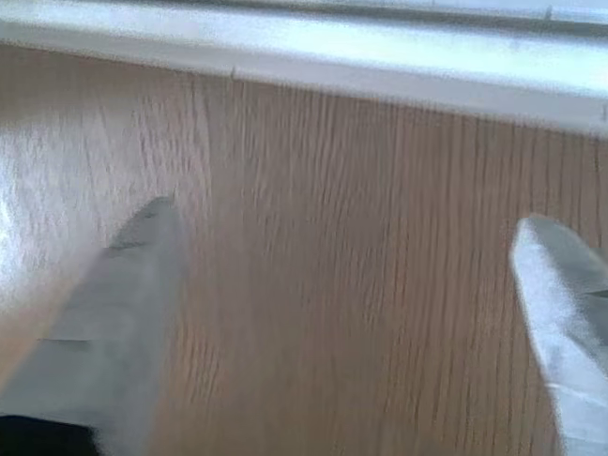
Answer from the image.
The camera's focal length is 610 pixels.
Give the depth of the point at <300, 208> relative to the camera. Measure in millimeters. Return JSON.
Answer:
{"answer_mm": 370}
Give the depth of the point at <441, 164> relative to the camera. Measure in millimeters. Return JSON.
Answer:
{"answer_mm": 309}
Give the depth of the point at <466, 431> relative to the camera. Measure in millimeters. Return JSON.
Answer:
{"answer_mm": 354}
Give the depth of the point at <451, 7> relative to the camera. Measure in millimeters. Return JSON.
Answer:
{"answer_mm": 206}
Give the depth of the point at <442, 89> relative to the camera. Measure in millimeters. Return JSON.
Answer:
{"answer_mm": 223}
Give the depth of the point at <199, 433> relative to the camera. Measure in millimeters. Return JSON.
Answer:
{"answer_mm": 520}
